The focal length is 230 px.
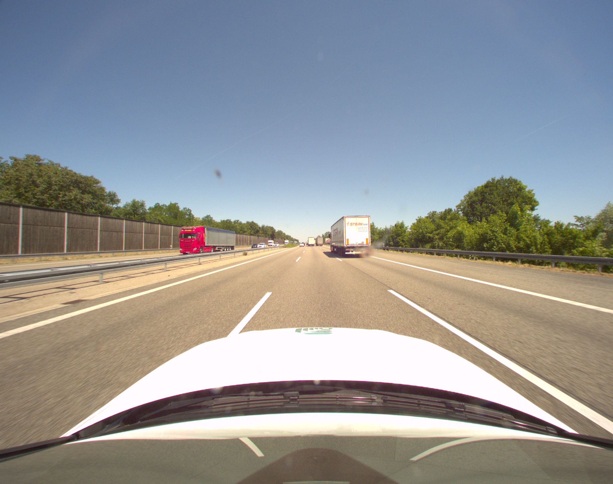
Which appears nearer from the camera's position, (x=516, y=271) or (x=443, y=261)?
(x=516, y=271)

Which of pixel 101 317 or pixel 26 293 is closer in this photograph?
pixel 101 317

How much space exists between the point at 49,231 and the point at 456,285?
37121 millimetres

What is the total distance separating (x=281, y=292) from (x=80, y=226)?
1349 inches

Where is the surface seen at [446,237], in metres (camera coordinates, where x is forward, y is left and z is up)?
(28.47, -16.85, 0.36)

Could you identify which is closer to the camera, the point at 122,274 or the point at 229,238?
the point at 122,274

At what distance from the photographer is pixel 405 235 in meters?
44.2

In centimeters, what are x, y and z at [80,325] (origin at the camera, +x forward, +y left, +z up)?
(430, 433, -157)

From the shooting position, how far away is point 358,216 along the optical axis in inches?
829

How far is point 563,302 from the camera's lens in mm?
5477

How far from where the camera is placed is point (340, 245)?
81.8 ft

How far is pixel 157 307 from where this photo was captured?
219 inches

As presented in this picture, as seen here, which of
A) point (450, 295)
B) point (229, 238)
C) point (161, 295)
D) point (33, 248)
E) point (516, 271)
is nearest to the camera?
point (450, 295)

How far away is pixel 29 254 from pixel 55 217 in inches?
237

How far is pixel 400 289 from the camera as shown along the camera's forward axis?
7214 millimetres

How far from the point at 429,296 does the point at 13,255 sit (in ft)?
106

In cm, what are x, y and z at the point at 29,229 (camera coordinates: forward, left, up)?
(2285, 2800, 108)

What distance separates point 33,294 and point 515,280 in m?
16.3

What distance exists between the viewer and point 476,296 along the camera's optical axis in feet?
20.2

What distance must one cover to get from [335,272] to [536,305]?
750cm

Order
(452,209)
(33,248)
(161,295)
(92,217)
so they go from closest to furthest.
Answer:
(161,295)
(33,248)
(92,217)
(452,209)

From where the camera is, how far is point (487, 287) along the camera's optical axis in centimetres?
740

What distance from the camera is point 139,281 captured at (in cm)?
929
